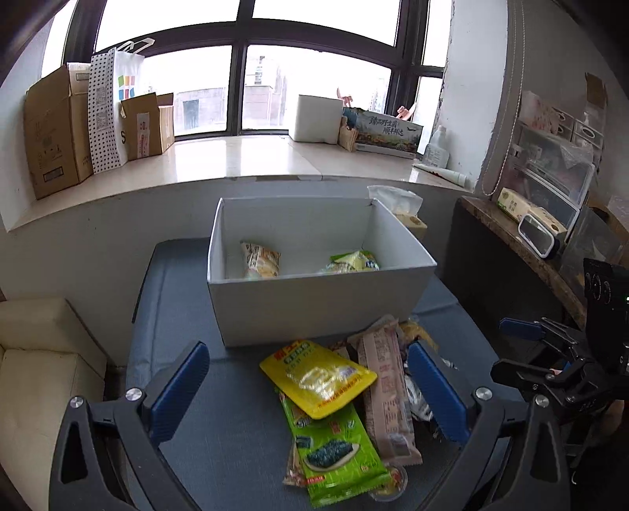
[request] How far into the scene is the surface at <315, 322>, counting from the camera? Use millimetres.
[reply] About 308 millimetres from the camera.
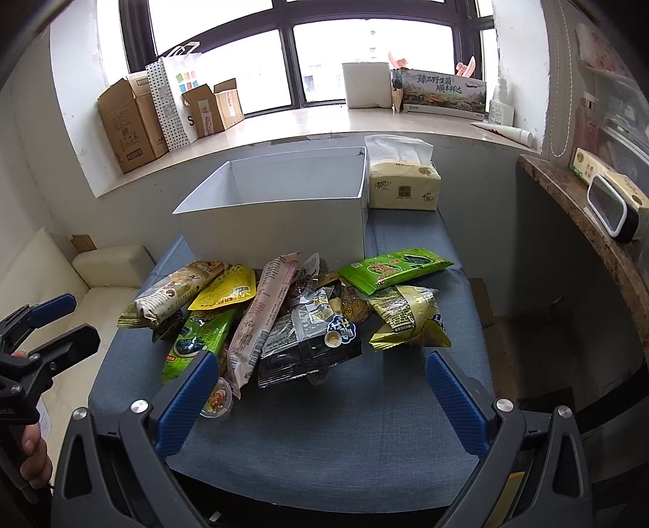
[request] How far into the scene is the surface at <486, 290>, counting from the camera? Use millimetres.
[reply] About 715 millimetres from the camera.
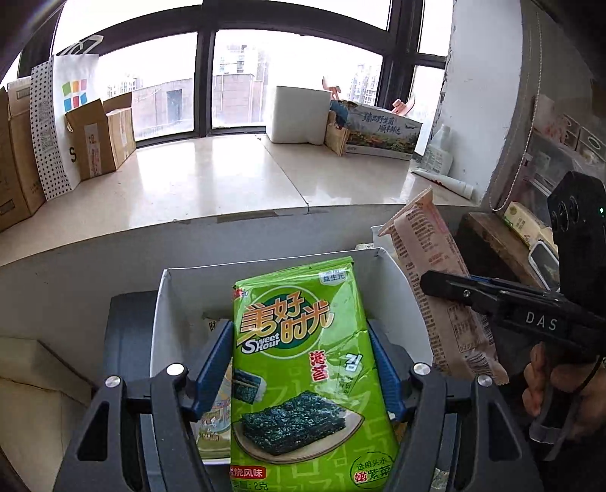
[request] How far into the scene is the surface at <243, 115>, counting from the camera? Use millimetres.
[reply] About 706 millimetres from the camera.
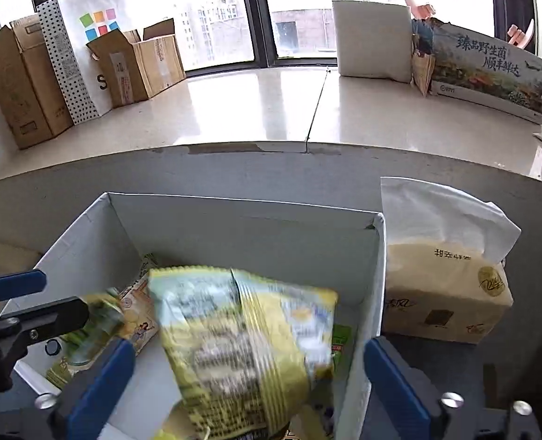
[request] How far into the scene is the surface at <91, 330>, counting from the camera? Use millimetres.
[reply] About 181 millimetres from the camera.
